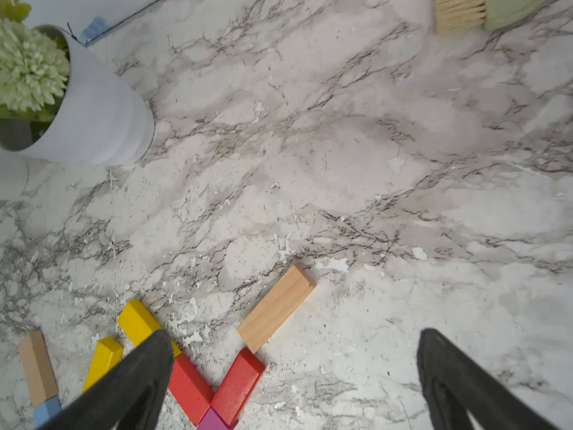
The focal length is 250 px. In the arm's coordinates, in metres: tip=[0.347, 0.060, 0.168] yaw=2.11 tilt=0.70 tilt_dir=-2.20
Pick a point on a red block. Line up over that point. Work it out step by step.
Red block: pixel (237, 388)
Going straight down, the gripper lands at: (341, 287)
Gap right in the image ≈ -0.104 m
Gap up in the image ≈ -0.096 m
Image right, in the arm's axes = (cos(yaw), sin(yaw)) = (cos(2.11), sin(2.11)) = (-0.513, 0.858)
Image up, in the arm's axes = (-sin(yaw), cos(yaw)) = (-0.858, -0.513)
Move = gap right × image right + gap up × image up = -0.104 × (-0.513, 0.858) + (-0.096) × (-0.858, -0.513) = (0.136, -0.040) m
New position = tip + move = (0.347, 0.060) + (0.136, -0.040) = (0.483, 0.020) m
Distance to move = √(0.136² + (-0.040)²) = 0.142 m
Lined up already (within 0.02 m)? 0.142 ≥ 0.02, so no
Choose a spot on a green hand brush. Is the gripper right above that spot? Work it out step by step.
Green hand brush: pixel (491, 2)
Going straight down, the gripper lands at: (341, 287)
Gap right in the image ≈ 0.141 m
Gap up in the image ≈ 0.240 m
Image right, in the arm's axes = (cos(yaw), sin(yaw)) = (cos(2.11), sin(2.11)) = (-0.513, 0.858)
Image up, in the arm's axes = (-sin(yaw), cos(yaw)) = (-0.858, -0.513)
Move = gap right × image right + gap up × image up = 0.141 × (-0.513, 0.858) + 0.240 × (-0.858, -0.513) = (-0.278, -0.002) m
New position = tip + move = (0.347, 0.060) + (-0.278, -0.002) = (0.069, 0.058) m
Distance to move = √((-0.278)² + (-0.002)²) = 0.278 m
Lined up (within 0.02 m)? 0.278 ≥ 0.02, so no
